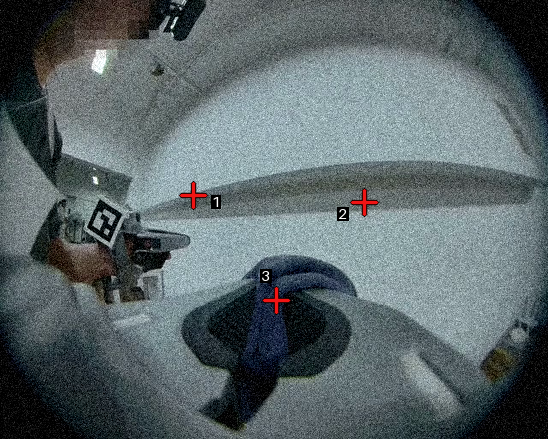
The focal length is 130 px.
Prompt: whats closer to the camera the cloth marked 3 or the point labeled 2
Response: The cloth marked 3

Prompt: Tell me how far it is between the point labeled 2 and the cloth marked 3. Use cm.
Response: Around 61.0 centimetres

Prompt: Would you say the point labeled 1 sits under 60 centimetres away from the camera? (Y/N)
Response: N

